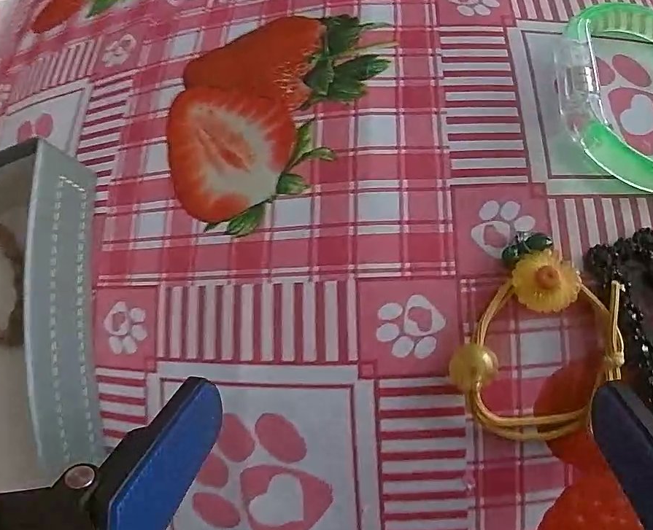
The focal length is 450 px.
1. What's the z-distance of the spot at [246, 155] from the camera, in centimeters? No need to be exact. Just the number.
15
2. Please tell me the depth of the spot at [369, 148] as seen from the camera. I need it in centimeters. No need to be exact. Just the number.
14
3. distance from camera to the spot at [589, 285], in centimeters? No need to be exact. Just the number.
12
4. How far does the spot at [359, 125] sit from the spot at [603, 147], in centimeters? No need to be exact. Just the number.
8
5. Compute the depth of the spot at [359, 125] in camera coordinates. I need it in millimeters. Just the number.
142
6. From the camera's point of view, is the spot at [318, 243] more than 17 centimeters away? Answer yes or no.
No
